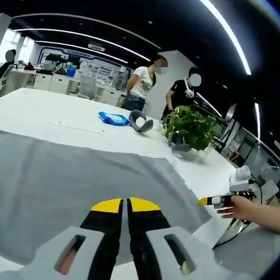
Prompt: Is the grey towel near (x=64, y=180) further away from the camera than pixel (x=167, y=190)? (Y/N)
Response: N.

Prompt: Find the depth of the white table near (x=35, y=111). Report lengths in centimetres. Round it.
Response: ~42 cm.

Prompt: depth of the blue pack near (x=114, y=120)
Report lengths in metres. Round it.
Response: ~0.68 m.

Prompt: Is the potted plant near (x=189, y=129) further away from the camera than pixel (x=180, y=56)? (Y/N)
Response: N.

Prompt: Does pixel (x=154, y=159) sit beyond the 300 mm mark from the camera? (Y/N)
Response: Y.

